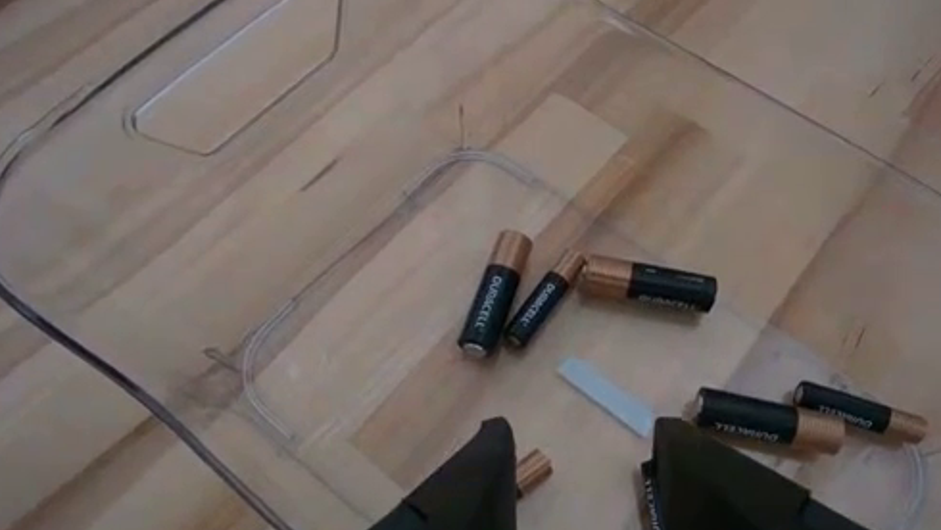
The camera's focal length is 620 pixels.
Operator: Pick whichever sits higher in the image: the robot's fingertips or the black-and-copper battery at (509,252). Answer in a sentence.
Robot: In the image, the black-and-copper battery at (509,252) appears higher than the robot's fingertips.
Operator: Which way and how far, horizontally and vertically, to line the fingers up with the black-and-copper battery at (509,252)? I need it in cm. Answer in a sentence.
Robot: Shift it 1.3 cm to the left and 0.7 cm up.
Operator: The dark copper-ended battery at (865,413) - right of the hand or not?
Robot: yep
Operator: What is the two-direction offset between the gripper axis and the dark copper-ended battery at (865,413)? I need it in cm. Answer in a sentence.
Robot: Aligning the claw with the dark copper-ended battery at (865,413) in the gripper frame takes 11.2 cm to the right and 4.2 cm down.
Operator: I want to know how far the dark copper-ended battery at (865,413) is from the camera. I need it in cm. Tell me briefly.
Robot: 21.7 cm or so.
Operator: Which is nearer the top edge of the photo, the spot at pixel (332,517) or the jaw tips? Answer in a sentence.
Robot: The jaw tips are nearer the top of the photo than the spot at pixel (332,517).
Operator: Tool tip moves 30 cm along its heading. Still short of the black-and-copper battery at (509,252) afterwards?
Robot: nope
